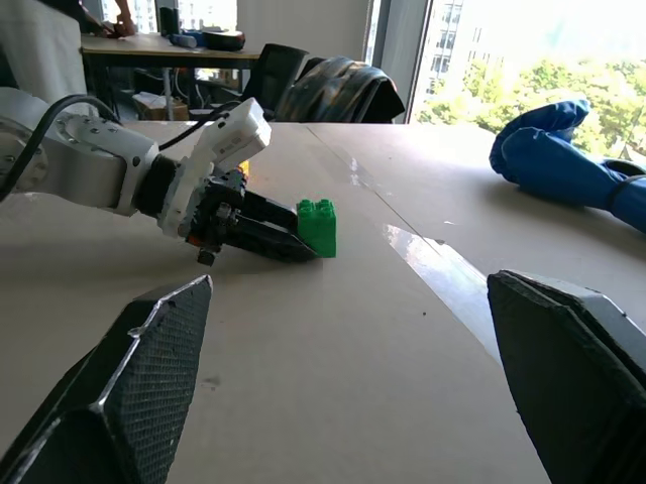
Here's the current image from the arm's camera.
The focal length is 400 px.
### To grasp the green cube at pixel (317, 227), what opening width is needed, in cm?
3.4 cm.

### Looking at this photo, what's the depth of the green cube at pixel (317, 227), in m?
0.342 m.

